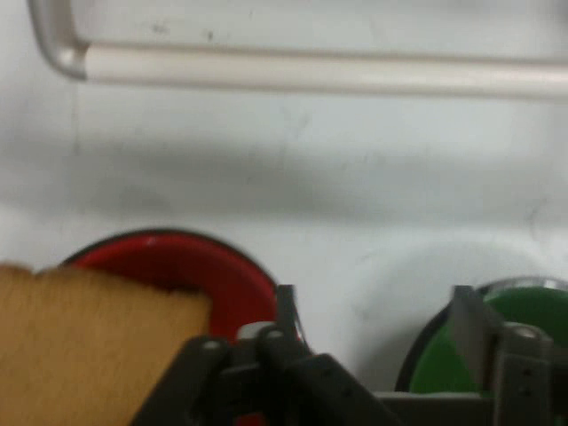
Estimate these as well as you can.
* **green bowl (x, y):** column 436, row 359
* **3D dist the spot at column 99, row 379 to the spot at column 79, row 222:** 0.12m.
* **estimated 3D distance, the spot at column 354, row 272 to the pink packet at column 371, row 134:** Not visible.
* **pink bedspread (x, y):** Not visible.
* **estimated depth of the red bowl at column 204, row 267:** 0.29m.
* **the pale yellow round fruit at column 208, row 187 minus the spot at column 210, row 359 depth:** Pale yellow round fruit not found.
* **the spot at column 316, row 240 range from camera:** 0.34m.
